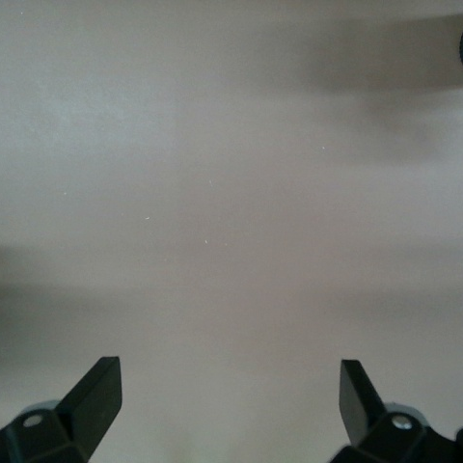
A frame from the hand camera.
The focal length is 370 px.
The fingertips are 41.1 cm off the tabletop.
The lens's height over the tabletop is 56.2 cm.
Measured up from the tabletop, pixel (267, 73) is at 0.0 cm.
